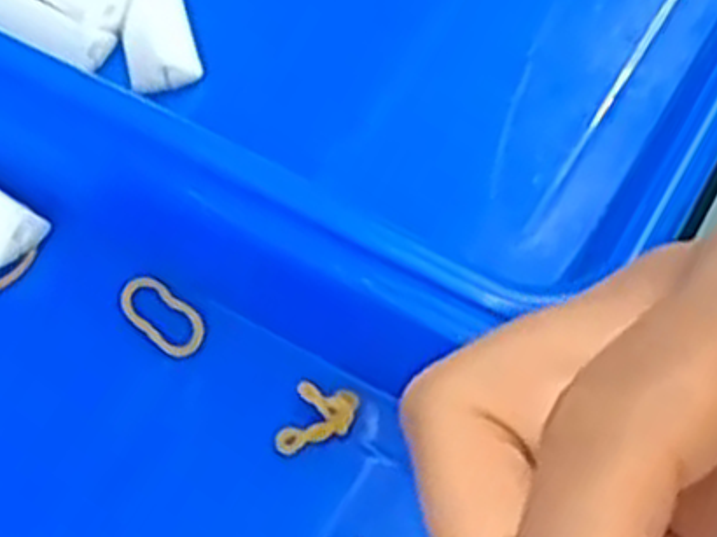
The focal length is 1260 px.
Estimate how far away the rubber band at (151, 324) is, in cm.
32.1
